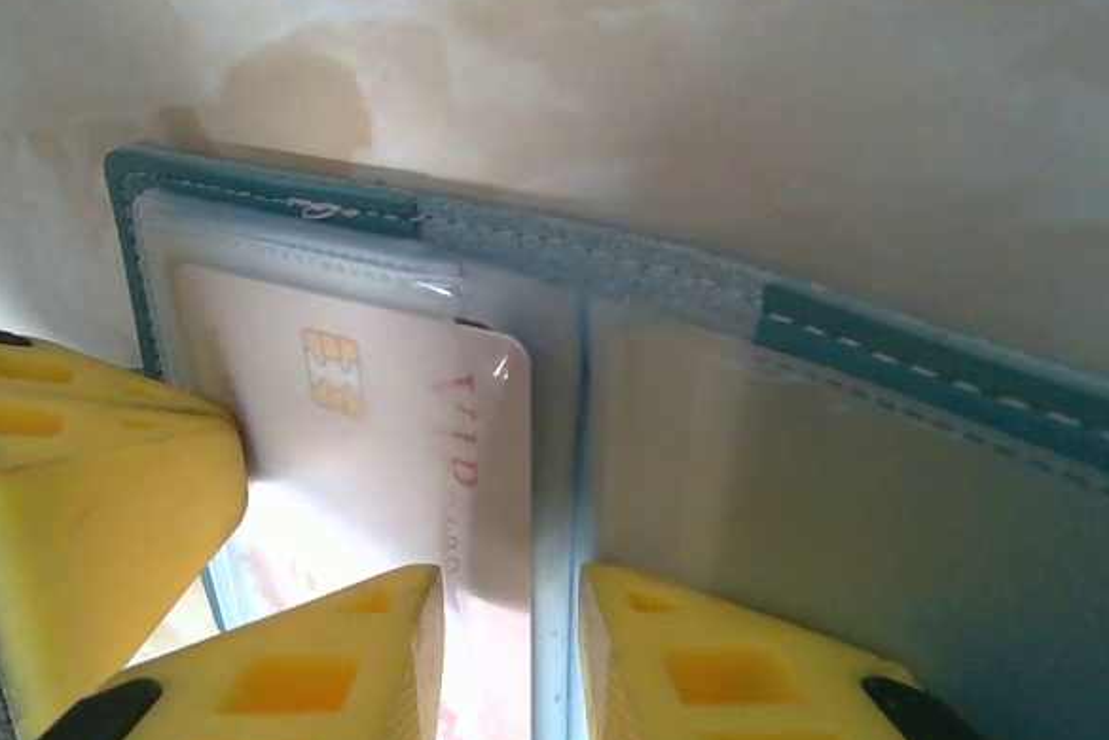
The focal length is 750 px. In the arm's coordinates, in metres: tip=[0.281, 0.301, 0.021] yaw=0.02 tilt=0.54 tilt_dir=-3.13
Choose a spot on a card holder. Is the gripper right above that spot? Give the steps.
Card holder: at (890, 481)
Spot straight below the gripper: (525, 583)
Error right in the image ~ 0.038 m
Error up in the image ~ 0.029 m
Image right, in the arm's axes = (cos(yaw), sin(yaw)) = (cos(0.02), sin(0.02)) = (1.000, 0.020)
Image up, in the arm's axes = (-sin(yaw), cos(yaw)) = (-0.020, 1.000)
Move = error right * image right + error up * image up = 0.038 * (1.000, 0.020) + 0.029 * (-0.020, 1.000) = (0.037, 0.030) m
New position = tip + move = (0.281, 0.301) + (0.037, 0.030) = (0.318, 0.331) m
Length of the move = sqrt(0.037**2 + 0.030**2) = 0.048 m
Lined up (within 0.02 m)? 0.048 >= 0.02, so no
